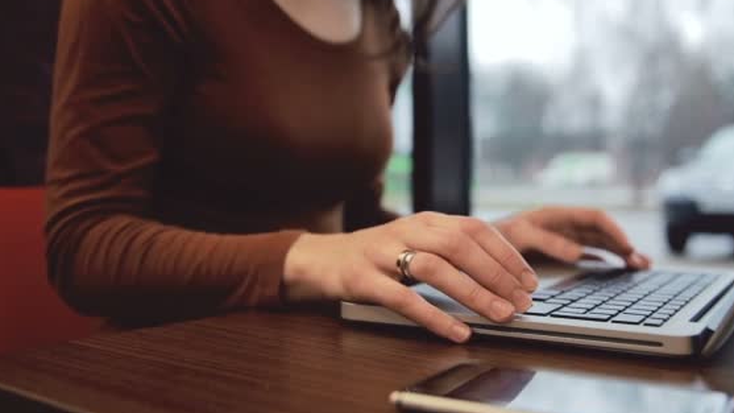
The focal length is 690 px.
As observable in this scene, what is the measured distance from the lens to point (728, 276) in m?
0.78

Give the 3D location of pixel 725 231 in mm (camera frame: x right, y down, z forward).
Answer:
(1447, 101, 2774)

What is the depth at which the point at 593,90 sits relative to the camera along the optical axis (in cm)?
210

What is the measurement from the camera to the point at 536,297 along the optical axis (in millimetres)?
578

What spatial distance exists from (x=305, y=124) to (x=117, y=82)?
0.25 m

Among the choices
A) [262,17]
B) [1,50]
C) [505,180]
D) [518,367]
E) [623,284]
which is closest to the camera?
[518,367]

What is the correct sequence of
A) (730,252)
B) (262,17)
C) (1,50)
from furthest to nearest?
(730,252), (1,50), (262,17)

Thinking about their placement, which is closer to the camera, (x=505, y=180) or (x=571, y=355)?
(x=571, y=355)

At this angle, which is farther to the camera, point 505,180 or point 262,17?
point 505,180

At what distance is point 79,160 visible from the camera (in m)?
0.77

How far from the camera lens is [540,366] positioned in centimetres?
44

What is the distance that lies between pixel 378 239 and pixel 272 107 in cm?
37

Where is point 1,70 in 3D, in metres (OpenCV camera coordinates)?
(-0.64, -0.24, 1.21)

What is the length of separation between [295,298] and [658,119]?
1.80m

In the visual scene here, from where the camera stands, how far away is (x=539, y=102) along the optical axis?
7.01ft

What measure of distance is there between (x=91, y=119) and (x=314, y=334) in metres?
0.40

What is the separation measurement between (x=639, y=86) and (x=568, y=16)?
0.31m

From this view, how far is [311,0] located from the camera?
1050 mm

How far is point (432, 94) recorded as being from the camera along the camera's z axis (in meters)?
1.85

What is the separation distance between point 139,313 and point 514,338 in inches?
15.7

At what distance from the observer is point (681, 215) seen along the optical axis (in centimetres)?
305

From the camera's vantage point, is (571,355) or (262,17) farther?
(262,17)

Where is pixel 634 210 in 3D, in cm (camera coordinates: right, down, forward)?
(93, 1, 240)
